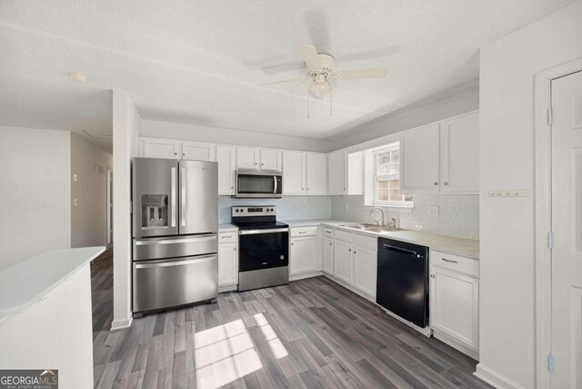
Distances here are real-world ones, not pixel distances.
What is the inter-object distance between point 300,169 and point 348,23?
2.78 meters

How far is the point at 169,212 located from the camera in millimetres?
2826

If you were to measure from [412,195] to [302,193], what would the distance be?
69.7 inches

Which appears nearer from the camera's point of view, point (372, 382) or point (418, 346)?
point (372, 382)

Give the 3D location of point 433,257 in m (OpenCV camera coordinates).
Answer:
(1.34, 0.59, 2.26)

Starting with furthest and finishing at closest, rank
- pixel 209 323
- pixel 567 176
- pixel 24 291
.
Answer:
pixel 209 323 → pixel 567 176 → pixel 24 291

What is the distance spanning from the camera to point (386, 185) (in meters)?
3.70

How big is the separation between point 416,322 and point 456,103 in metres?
2.42

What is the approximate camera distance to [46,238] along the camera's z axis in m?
4.30

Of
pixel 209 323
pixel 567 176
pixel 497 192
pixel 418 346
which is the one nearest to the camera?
pixel 567 176

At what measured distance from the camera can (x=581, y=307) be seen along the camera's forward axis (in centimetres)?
139

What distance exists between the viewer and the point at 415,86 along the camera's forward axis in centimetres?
252

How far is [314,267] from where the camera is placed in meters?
3.95

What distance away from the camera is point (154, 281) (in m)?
2.77

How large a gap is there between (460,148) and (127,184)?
3.41 meters

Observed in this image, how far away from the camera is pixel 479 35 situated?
170 centimetres

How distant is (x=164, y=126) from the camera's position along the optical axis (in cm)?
373

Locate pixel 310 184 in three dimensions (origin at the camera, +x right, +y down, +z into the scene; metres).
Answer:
(0.35, -0.18, 4.35)

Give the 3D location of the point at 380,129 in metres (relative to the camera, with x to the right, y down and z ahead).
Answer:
(1.43, -1.03, 3.84)

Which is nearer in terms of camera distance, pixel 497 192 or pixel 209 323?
pixel 497 192

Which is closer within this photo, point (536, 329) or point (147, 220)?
point (536, 329)

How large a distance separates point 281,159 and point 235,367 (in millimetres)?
2937

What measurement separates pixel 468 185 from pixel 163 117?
388 cm
